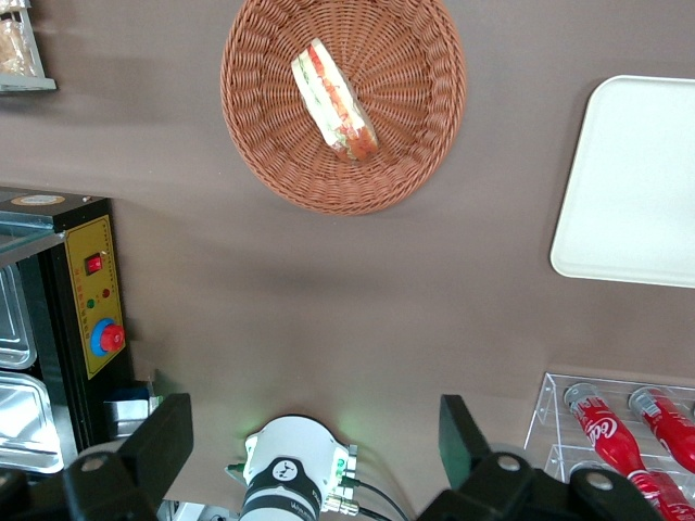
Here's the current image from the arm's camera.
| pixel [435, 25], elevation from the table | 4.8cm |
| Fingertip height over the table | 45.9cm |
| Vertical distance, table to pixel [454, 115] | 5.5cm |
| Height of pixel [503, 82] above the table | 0.0cm |
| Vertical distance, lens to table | 59.1cm |
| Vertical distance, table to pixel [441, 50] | 3.9cm |
